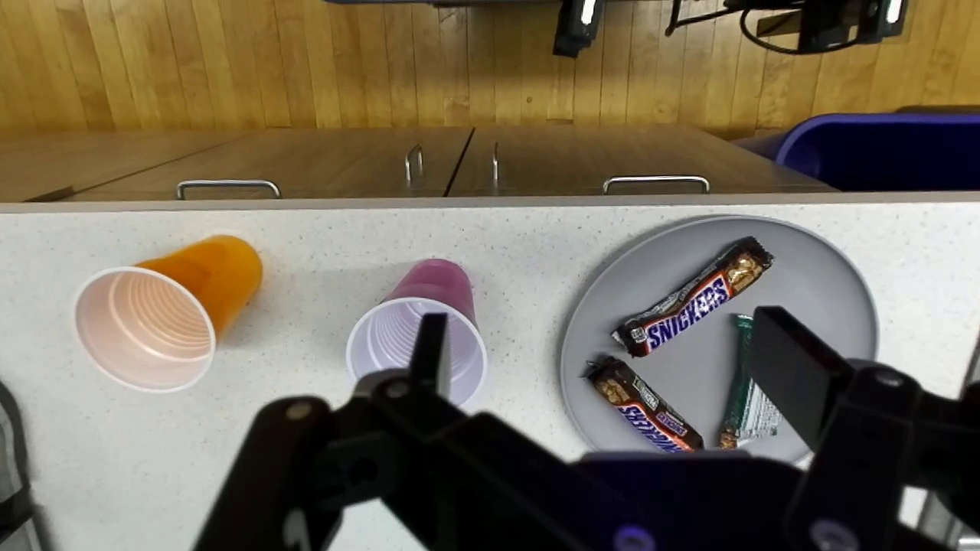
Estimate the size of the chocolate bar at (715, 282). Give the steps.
True size ≈ 13.2 cm
Edge pixels: (625, 347), (764, 248)
Size in pixels = √((764 − 625)² + (347 − 248)²) = 171 px
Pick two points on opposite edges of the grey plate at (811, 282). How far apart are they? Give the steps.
True size ≈ 25.5 cm
Edge pixels: (565, 405), (841, 253)
Size in pixels = √((841 − 565)² + (405 − 253)²) = 315 px
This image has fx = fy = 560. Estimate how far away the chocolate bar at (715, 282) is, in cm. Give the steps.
Distance from the camera = focal length × true size ÷ size in pixels = 560 × 13.2 ÷ 171 = 43.2 cm
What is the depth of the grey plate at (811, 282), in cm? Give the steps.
Distance from the camera = focal length × true size ÷ size in pixels = 560 × 25.5 ÷ 315 = 45.3 cm
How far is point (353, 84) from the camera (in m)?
1.248
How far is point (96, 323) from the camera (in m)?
0.376
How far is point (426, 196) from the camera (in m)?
0.602
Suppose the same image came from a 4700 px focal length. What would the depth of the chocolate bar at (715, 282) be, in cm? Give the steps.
Distance from the camera = focal length × true size ÷ size in pixels = 4700 × 13.2 ÷ 171 = 362.8 cm
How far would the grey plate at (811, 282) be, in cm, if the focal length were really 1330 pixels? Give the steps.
Distance from the camera = focal length × true size ÷ size in pixels = 1330 × 25.5 ÷ 315 = 107.7 cm
